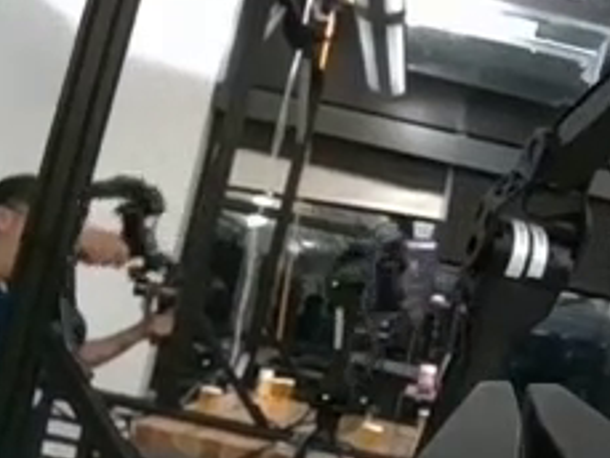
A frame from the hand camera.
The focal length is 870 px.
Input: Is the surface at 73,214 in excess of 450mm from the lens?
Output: yes
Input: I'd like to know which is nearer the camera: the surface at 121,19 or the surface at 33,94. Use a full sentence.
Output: Checking the surface at 121,19 against the surface at 33,94, the one with less depth is the surface at 121,19.
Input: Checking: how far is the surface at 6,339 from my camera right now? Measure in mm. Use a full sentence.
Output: The camera sees the surface at 6,339 at a depth of 758mm.
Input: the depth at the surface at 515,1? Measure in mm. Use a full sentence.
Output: Judging by eye, the surface at 515,1 is 3657mm from the camera.
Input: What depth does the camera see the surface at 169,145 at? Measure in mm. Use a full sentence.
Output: The distance between the lens and the surface at 169,145 is 3668mm.
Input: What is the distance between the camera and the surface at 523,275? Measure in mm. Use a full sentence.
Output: Judging by eye, the surface at 523,275 is 655mm from the camera.
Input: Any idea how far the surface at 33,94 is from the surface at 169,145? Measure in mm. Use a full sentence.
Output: The surface at 169,145 lies at a distance from the surface at 33,94 of about 521mm.
